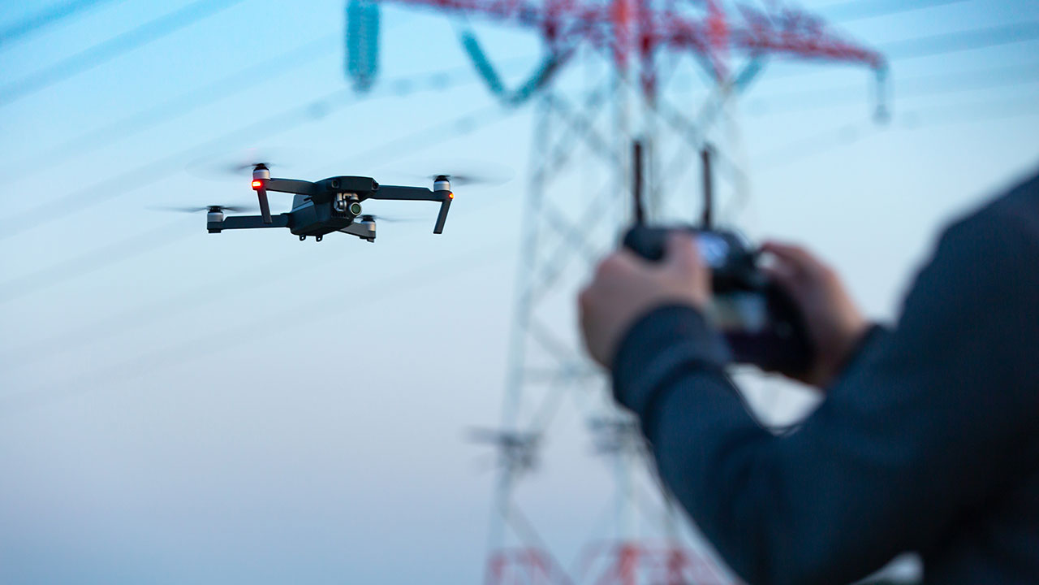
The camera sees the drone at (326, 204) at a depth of 1.99m.
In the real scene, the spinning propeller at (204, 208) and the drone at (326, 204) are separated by 0.14m, point to point.
